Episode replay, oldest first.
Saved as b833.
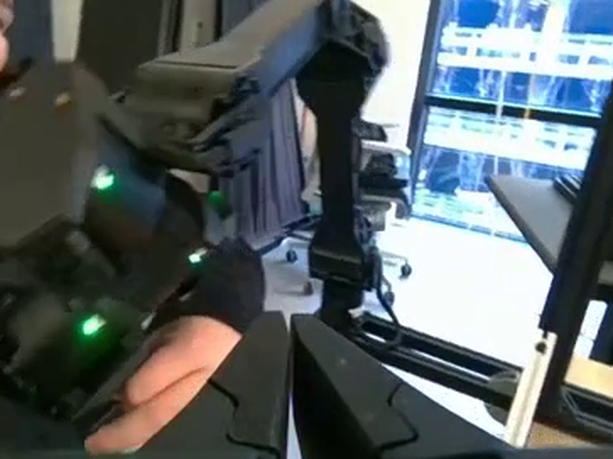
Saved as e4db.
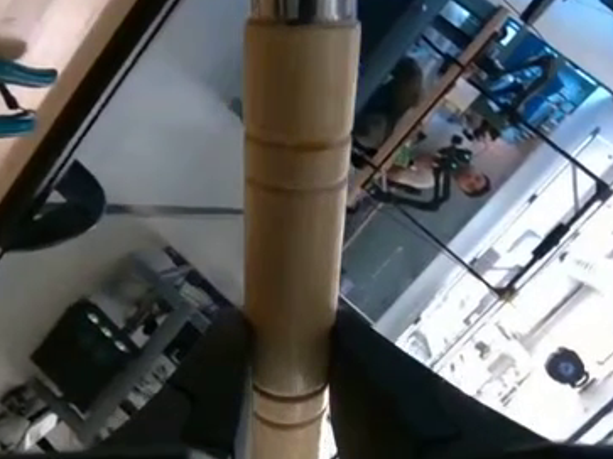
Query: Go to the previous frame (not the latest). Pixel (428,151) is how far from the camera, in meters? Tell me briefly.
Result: 3.49 meters.
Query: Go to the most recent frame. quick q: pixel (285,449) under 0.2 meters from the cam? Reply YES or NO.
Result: YES
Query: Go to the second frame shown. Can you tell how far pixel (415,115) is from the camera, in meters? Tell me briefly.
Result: 2.89 meters.
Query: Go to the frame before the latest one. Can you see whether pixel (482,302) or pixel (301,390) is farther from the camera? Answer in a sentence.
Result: Pixel (482,302) is farther.
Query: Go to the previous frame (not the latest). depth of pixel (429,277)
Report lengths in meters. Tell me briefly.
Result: Somewhere near 2.95 meters.
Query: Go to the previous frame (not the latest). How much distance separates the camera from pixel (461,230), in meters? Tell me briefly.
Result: Depth: 3.67 meters.
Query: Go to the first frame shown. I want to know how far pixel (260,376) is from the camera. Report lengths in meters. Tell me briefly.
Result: 0.08 meters or so.
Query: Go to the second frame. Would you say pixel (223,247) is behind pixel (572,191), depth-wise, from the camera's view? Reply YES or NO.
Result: YES
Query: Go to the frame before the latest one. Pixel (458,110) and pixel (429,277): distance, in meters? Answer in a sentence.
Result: I get 1.06 meters.
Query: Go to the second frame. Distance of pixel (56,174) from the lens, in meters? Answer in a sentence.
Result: Its depth is about 0.40 meters.
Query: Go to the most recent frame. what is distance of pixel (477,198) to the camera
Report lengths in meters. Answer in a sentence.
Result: It's 3.54 meters away.
